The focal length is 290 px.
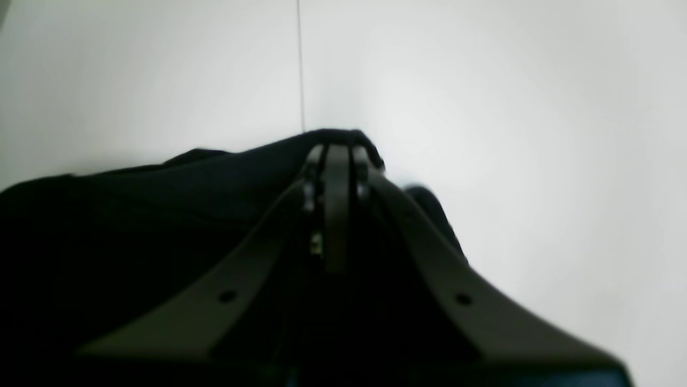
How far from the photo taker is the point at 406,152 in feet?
0.759

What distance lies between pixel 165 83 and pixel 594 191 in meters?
0.368

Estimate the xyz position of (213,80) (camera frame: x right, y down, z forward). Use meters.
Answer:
(-0.120, -0.104, 0.269)

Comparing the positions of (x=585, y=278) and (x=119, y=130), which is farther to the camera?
(x=119, y=130)

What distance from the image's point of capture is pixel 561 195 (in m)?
0.209

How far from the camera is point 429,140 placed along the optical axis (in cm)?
23.0

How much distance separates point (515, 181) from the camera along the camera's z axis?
215mm

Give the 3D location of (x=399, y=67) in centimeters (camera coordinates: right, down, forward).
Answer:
(4.6, -10.5, 24.3)

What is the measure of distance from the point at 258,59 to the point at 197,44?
6.7cm

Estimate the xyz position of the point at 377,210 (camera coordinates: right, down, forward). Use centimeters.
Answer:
(1.0, 0.5, 9.3)

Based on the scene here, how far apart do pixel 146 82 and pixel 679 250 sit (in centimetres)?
44.8

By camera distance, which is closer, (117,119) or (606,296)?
(606,296)

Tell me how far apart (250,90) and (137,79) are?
0.400 feet

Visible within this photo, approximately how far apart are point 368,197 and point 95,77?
34.8 centimetres

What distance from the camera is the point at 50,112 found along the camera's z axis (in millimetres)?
298

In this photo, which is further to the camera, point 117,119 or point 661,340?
point 117,119

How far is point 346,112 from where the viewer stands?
0.243m

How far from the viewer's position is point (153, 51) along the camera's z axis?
11.29 inches

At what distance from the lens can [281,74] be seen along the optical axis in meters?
0.259

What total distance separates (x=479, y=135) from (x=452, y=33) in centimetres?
8.9

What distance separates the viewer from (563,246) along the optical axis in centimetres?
20.4
